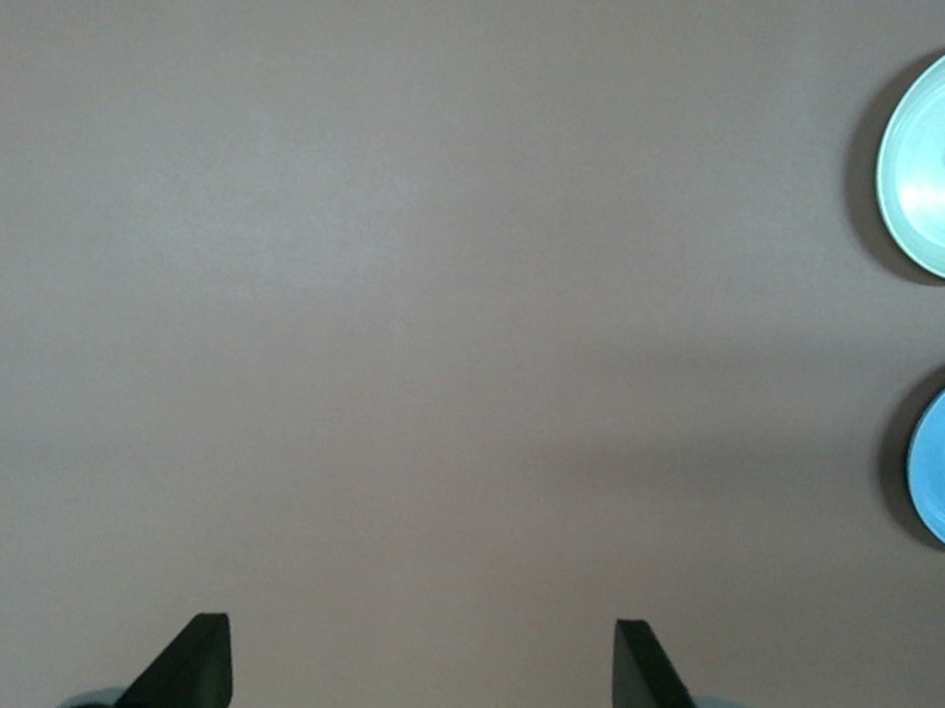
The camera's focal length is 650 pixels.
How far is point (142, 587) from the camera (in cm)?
66.0
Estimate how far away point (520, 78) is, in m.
0.557
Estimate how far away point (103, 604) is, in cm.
66.5
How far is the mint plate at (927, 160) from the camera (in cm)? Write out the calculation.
Actual size ≈ 17.1 cm
Edges: (936, 61), (936, 274)
Size in the image = 274 - 61 = 213 px
Depth = focal length × actual size / size in the image = 650 × 17.1 / 213 = 52.2 cm
